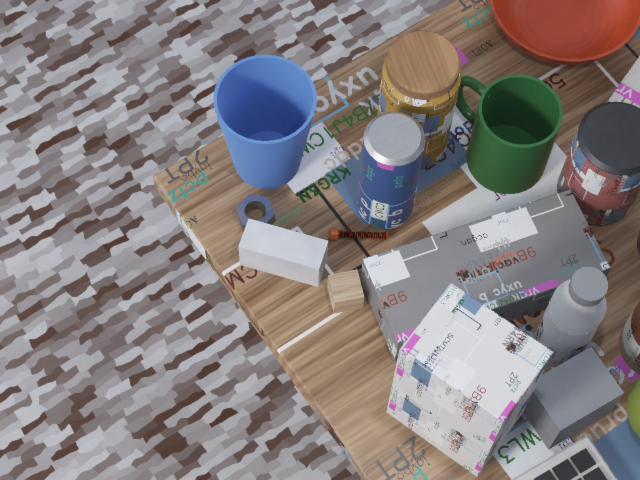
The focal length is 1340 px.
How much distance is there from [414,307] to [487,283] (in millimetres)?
69

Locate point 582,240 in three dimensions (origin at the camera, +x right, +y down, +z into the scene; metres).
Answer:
(0.235, 0.000, 1.203)

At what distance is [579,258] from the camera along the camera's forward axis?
3.922ft

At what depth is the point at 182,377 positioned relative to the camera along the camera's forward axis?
196.1cm

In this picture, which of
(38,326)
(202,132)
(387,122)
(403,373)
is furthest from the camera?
(202,132)

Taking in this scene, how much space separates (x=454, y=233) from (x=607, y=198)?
142mm

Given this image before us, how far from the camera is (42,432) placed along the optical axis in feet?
6.306

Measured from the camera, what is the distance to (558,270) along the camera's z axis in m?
1.190

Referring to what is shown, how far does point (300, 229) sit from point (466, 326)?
0.260 m

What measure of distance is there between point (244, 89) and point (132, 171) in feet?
2.946

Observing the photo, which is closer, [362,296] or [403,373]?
[403,373]

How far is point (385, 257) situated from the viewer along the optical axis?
119.2 centimetres

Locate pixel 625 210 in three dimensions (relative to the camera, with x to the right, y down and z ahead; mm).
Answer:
(284, -27, 1246)

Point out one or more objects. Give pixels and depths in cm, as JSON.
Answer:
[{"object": "mug", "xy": [515, 122], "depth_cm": 129.7}, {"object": "bolt", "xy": [352, 234], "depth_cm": 124.7}]

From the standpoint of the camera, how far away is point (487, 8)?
1366 mm

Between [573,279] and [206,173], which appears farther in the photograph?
[206,173]

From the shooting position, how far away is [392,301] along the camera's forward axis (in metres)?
1.175

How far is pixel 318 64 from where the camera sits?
7.185ft
